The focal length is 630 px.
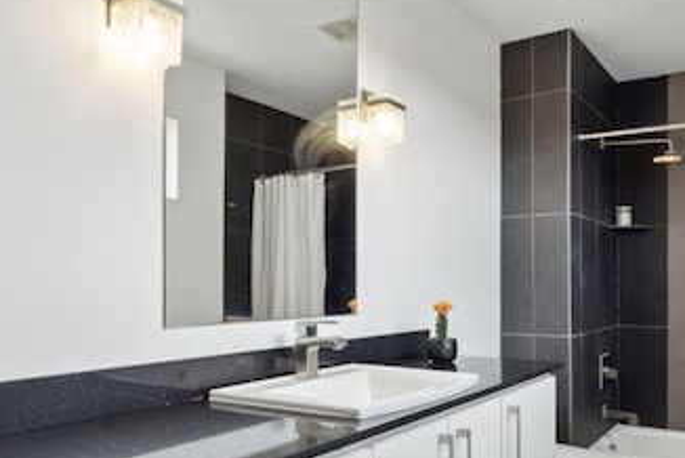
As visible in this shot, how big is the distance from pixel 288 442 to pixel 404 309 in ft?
4.17

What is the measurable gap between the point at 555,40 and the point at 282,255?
1898 millimetres

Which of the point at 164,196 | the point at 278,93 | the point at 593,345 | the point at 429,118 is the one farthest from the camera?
the point at 593,345

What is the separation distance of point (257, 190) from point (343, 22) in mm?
721

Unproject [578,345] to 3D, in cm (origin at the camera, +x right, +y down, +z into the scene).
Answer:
(115, 57, 290)

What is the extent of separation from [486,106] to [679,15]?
3.09 ft

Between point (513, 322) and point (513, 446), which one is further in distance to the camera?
point (513, 322)

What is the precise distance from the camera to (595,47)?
3.18m

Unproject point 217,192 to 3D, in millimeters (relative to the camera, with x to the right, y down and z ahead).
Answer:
(-325, -92, 1746)

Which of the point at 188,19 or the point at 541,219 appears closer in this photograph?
the point at 188,19

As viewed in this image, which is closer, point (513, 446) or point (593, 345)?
point (513, 446)

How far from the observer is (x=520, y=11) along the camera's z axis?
9.27 ft

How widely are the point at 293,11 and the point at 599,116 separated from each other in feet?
6.67

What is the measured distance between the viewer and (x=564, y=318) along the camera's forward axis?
2847 millimetres

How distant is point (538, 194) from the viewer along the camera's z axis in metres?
3.00

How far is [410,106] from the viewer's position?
2.50 metres

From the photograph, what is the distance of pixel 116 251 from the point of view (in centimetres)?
150

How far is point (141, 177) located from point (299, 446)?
0.77 m

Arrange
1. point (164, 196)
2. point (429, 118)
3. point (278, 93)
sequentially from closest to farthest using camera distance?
point (164, 196), point (278, 93), point (429, 118)

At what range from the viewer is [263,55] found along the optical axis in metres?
1.94

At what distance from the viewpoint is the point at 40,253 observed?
137 cm

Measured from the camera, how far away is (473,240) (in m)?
2.86

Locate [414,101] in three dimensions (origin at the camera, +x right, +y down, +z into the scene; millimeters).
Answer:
(297, -497, 2526)
